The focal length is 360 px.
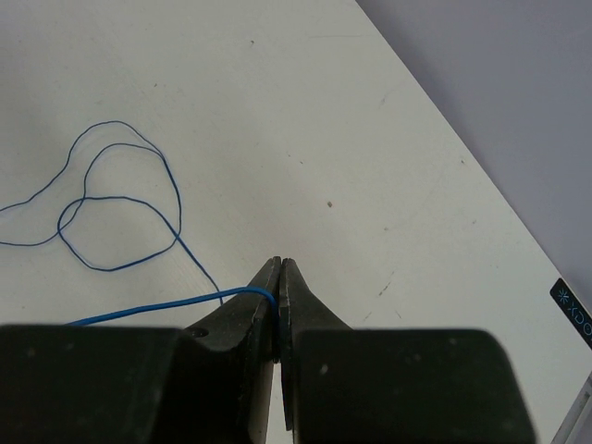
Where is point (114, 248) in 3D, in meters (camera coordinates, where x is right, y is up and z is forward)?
(-0.166, -0.019, 0.327)

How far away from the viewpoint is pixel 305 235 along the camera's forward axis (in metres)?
0.39

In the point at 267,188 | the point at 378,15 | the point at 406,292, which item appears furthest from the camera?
the point at 378,15

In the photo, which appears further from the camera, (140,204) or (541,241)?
(541,241)

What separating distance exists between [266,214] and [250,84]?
0.15m

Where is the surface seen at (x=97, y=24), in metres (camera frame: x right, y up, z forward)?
(-0.203, 0.207, 0.365)

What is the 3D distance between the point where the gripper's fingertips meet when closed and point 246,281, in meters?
0.22

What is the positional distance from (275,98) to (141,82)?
140mm

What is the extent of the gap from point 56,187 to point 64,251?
0.06 meters

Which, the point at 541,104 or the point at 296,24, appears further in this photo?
the point at 296,24

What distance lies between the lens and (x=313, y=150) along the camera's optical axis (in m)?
0.41

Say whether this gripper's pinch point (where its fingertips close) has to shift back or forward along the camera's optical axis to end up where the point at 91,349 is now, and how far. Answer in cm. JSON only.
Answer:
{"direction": "back", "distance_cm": 11.6}

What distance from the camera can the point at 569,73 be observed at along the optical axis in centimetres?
35.6

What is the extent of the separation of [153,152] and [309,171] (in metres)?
0.16

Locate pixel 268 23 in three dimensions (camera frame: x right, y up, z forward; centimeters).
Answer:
(-3.3, 24.3, 42.8)

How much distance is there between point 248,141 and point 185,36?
5.31 inches

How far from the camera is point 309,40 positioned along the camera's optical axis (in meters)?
0.44

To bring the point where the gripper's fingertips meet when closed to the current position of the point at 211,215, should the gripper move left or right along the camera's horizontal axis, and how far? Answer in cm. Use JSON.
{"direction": "left", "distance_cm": 7.8}

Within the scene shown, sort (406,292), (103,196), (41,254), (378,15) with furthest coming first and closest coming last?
(378,15) → (406,292) → (103,196) → (41,254)

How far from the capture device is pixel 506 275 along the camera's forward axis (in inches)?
18.10

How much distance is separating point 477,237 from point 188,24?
1.399 ft

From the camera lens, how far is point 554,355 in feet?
1.50

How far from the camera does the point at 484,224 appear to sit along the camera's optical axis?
0.47 m

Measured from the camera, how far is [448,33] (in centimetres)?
42.2

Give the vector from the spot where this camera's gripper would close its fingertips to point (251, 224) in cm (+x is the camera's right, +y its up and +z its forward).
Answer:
(-4.0, 2.0, 22.2)

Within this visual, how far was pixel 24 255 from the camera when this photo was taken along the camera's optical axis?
305 millimetres
